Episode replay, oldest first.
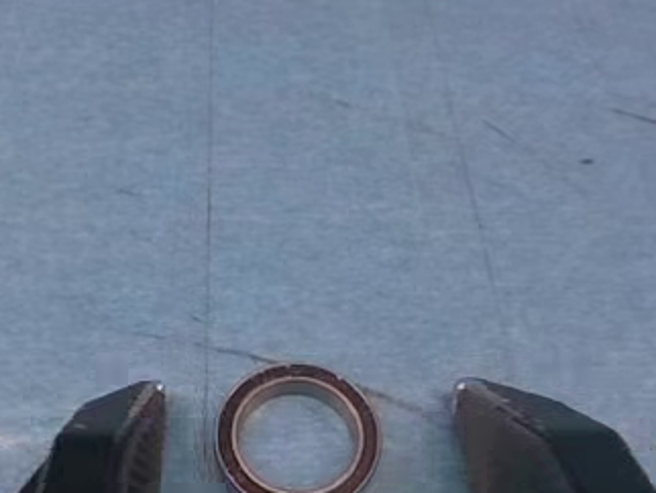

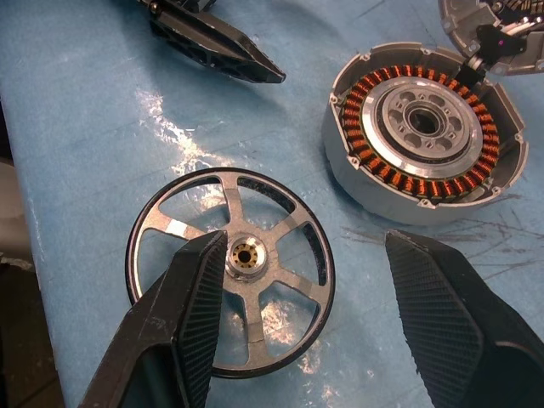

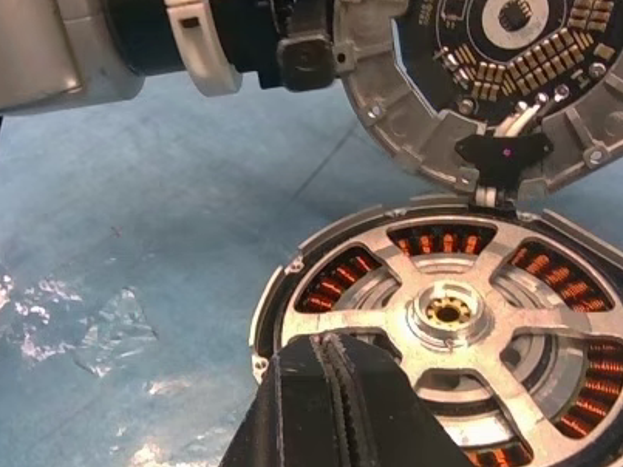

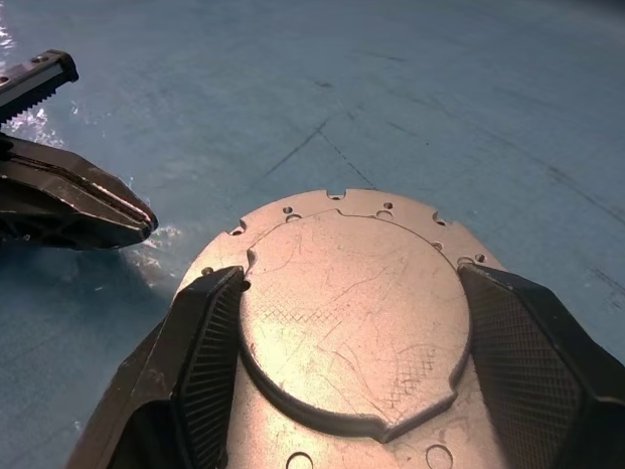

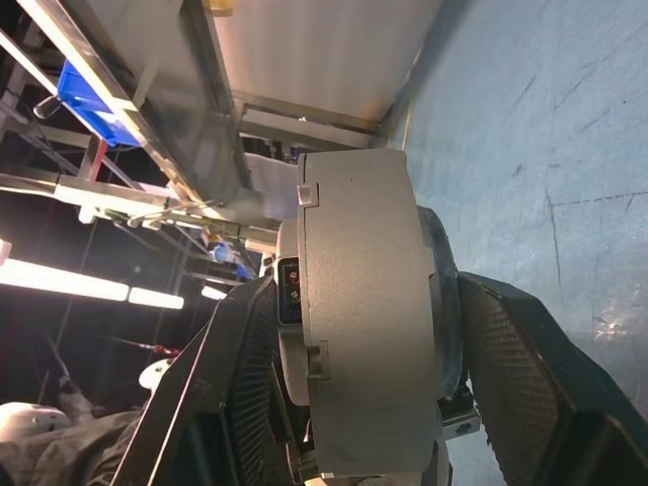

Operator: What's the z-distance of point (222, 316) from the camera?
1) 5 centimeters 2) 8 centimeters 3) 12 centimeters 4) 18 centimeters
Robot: 2
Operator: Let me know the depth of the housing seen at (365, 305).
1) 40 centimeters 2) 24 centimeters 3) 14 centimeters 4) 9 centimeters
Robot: 4
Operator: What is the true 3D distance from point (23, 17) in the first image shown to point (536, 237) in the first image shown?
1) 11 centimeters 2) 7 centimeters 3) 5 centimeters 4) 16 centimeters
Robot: 1
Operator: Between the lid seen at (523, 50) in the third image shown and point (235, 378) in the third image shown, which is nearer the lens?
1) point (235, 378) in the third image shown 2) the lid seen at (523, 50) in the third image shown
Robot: 2
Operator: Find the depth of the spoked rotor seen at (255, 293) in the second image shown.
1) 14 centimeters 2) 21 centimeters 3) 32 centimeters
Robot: 1
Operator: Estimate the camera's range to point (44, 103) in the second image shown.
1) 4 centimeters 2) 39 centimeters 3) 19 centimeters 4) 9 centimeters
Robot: 3
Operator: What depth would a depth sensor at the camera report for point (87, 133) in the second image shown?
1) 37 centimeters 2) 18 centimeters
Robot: 2
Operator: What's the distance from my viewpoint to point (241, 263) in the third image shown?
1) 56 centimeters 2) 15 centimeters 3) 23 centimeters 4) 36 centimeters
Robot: 3
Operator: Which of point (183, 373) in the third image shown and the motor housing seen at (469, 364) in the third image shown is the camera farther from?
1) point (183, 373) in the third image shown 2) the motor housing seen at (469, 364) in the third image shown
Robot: 1
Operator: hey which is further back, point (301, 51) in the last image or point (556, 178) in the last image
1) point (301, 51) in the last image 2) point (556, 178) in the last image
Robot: 1
